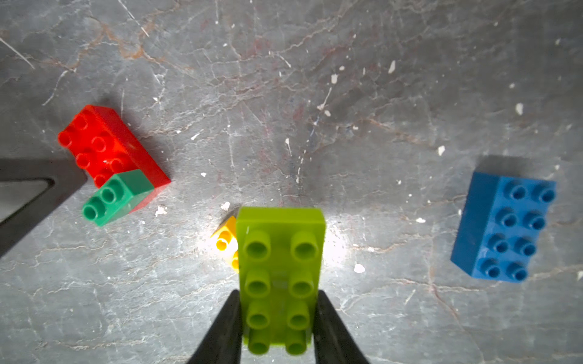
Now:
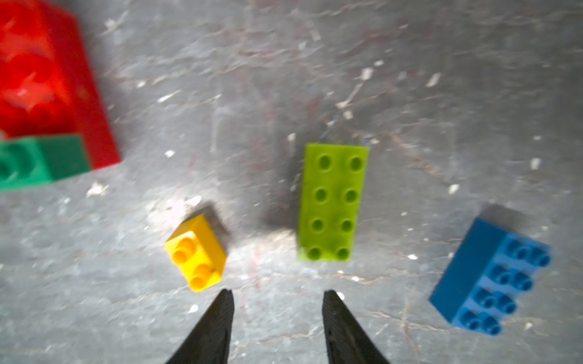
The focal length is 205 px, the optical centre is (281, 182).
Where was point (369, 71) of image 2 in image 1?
[336, 76]
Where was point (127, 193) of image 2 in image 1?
[180, 209]
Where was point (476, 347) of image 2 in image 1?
[523, 305]
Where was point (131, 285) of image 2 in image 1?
[192, 281]
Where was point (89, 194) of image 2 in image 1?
[156, 215]
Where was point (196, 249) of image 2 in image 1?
[231, 237]
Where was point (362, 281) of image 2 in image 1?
[377, 250]
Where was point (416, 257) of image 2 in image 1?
[425, 220]
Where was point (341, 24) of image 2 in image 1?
[305, 50]
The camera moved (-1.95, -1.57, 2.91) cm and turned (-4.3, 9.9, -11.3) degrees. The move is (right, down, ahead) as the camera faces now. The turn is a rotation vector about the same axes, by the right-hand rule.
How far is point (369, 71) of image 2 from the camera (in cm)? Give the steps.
Same point in image 1: (336, 76)
Lens distortion: small, but non-square pixels can throw off triangulation
Depth: about 10.5 cm
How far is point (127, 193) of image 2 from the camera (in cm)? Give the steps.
Same point in image 1: (180, 209)
Lens distortion: small
Corrected for the turn = (180, 209) rotated by (4.3, -9.9, 11.3) degrees = (130, 169)
Disparity in y = 169 - 193 = -24 px
Pixels from centre = 169 - 182 = -13 px
Depth = (focal length * move down - pixels from centre * move ahead) / disparity = (205 * (-1.57) - (-13) * 2.91) / (-24) = (-321.85 - (-37.83)) / (-24) = -284.02 / (-24) = 11.8 cm
